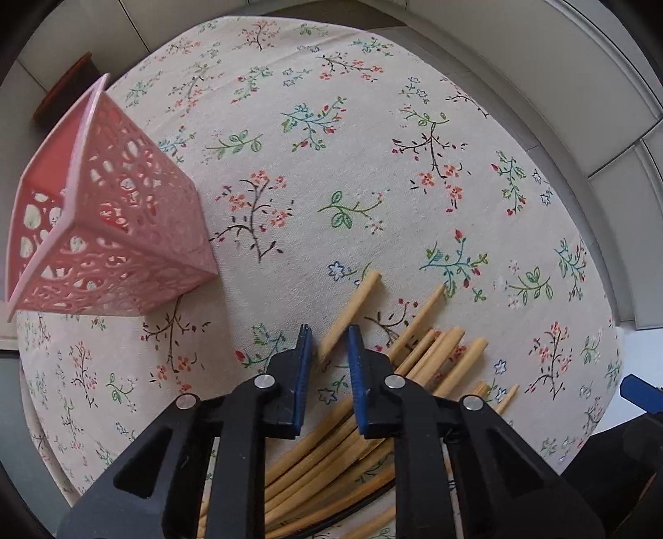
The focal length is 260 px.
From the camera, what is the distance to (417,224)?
0.13 m

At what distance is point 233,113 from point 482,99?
66.1 centimetres

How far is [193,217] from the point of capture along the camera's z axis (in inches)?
4.75

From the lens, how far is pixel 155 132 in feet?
0.51

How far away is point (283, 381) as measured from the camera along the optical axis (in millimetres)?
84

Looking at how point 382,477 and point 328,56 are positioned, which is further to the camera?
point 328,56

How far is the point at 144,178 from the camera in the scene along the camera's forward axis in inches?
3.07

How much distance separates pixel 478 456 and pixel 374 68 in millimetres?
247

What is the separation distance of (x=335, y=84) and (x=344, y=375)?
197 millimetres

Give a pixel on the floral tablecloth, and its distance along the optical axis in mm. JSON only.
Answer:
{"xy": [339, 165], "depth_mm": 142}

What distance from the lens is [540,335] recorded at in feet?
0.39

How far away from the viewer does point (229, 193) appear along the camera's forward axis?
141mm

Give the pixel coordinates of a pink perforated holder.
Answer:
(107,216)

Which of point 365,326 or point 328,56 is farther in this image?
point 328,56

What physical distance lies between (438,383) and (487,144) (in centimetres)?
16.5

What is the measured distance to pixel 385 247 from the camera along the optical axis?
132 millimetres

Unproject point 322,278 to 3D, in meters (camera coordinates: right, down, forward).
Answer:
(-0.005, 0.004, 0.130)

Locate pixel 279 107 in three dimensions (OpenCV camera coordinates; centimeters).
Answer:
(-3.7, -11.7, 15.3)
